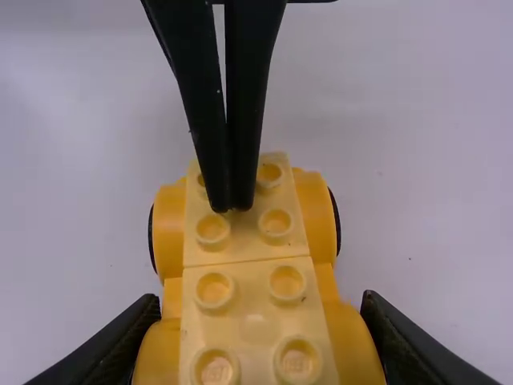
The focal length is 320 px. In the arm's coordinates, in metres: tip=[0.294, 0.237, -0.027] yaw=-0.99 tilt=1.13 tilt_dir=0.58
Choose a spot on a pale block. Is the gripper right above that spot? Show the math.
Pale block: at (244, 239)
Going straight down, the gripper lands at: (259, 311)
Gap right in the image ≈ -0.003 m
Gap up in the image ≈ 0.008 m
Image right, in the arm's axes = (cos(yaw), sin(yaw)) = (cos(-0.99), sin(-0.99)) = (0.549, -0.836)
Image up, in the arm's axes = (-sin(yaw), cos(yaw)) = (0.836, 0.549)
Move = gap right · image right + gap up · image up = -0.003 · (0.549, -0.836) + 0.008 · (0.836, 0.549) = (0.005, 0.007) m
Goal = tip + move = (0.294, 0.237) + (0.005, 0.007) = (0.299, 0.244) m
Length of the move = √(0.005² + 0.007²) = 0.009 m
Lined up (within 0.02 m)? 0.009 < 0.02, so yes
